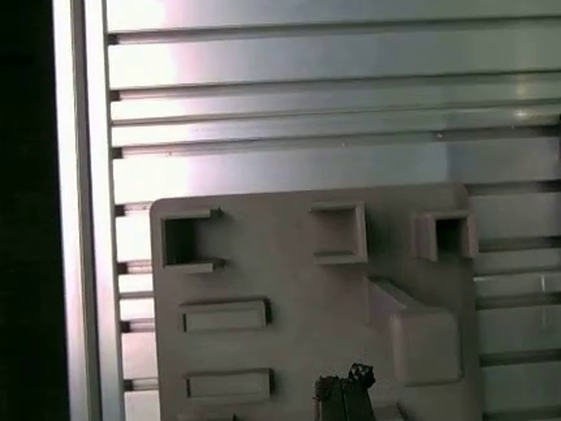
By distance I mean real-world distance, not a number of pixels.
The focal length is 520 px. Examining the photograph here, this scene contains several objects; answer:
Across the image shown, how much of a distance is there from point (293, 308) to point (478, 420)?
0.148 metres

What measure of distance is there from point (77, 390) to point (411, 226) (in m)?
0.253

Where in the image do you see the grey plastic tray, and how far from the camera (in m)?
[287,270], 0.350 m

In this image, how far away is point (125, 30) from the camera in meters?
0.362

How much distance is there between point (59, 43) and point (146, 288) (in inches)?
7.09

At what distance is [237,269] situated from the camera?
351 mm

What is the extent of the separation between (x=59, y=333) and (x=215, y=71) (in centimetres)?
99.3

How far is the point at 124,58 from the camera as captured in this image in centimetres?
36.2

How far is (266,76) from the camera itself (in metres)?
0.358

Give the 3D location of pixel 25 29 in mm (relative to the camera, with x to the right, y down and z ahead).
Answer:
(-582, -414, 1192)

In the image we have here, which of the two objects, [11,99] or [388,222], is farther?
[11,99]

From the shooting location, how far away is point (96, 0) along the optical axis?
1.186ft

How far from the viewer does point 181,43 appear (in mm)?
360

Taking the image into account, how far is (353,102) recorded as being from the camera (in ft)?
1.171

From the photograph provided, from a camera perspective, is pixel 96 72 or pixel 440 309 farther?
pixel 96 72

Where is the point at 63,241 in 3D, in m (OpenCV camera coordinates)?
(-0.148, 0.021, 0.361)

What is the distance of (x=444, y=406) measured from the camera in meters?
0.348

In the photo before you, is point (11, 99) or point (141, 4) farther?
point (11, 99)
